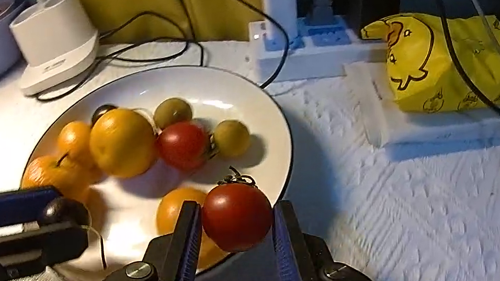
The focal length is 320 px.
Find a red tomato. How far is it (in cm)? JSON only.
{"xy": [235, 211], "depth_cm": 11.6}
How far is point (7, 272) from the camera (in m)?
0.090
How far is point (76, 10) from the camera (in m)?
0.315
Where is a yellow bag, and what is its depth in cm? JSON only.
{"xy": [424, 81], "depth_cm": 17.8}
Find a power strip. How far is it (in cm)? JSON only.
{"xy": [319, 53], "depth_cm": 25.5}
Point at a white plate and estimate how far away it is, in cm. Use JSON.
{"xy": [218, 96], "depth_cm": 23.5}
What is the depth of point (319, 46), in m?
0.258
